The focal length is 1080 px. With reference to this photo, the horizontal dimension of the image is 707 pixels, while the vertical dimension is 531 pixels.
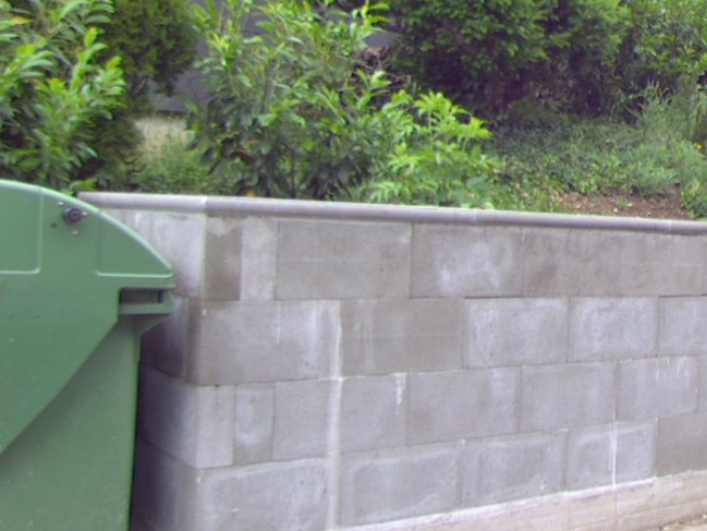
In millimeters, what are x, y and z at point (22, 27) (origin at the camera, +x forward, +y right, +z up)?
(4764, -1297, 929)

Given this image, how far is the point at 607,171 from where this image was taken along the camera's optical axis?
6840 mm

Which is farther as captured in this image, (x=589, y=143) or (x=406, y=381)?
(x=589, y=143)

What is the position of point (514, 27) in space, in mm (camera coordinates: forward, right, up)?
(6226, 934, 1328)

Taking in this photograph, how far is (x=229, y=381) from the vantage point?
3.52 meters

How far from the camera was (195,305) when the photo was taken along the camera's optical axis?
357cm

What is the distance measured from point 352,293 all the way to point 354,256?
4.8 inches

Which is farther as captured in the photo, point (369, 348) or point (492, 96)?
point (492, 96)

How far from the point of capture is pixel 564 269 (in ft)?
13.6

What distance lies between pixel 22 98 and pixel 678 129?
17.8 ft

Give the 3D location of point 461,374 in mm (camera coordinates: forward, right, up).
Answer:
(3959, 399, -384)

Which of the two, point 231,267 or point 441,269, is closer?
point 231,267

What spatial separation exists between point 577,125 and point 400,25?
148 cm

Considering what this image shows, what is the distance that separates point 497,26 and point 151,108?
1965 mm

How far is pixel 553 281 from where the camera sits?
412 cm

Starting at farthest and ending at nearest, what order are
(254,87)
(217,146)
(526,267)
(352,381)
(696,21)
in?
1. (696,21)
2. (217,146)
3. (254,87)
4. (526,267)
5. (352,381)

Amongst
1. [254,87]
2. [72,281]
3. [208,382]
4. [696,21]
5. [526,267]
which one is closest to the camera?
[72,281]

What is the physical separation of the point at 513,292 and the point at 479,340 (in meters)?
0.23

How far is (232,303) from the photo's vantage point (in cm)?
351

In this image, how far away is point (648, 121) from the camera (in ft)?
27.3

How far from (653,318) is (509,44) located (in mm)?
2356

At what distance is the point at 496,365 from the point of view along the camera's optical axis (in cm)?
403

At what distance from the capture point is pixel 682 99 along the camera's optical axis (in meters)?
7.65
